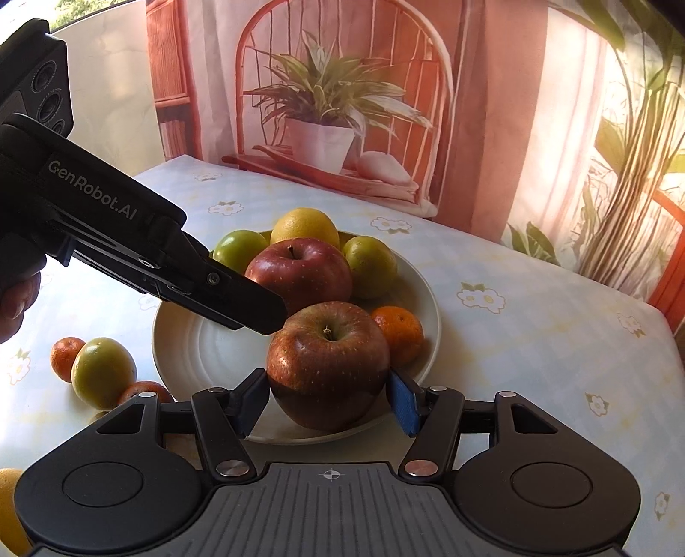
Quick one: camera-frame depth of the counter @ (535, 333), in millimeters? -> 226 mm
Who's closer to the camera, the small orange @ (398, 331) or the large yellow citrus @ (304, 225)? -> The small orange
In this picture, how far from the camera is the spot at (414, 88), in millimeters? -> 360 mm
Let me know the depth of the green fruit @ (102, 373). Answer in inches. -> 6.0 in
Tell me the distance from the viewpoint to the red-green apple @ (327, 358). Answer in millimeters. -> 119 mm
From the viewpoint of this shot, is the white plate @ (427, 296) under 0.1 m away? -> No
